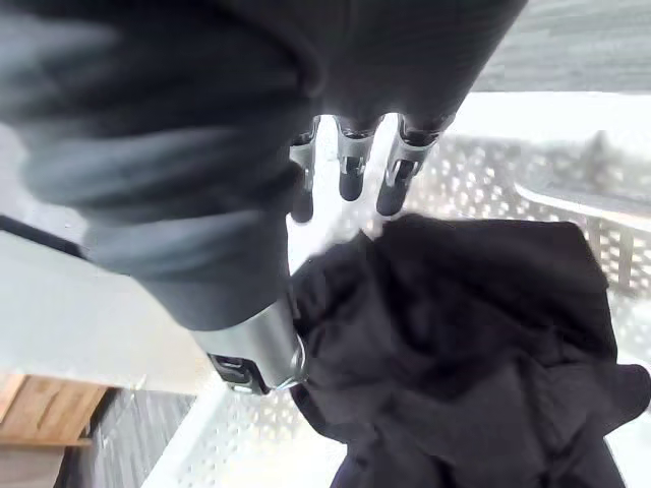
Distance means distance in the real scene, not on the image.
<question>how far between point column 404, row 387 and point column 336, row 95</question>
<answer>159 millimetres</answer>
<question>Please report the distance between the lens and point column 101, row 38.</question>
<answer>33 millimetres</answer>
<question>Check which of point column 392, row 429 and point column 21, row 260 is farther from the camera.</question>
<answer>Point column 21, row 260</answer>
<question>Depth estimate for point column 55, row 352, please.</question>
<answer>224 millimetres</answer>
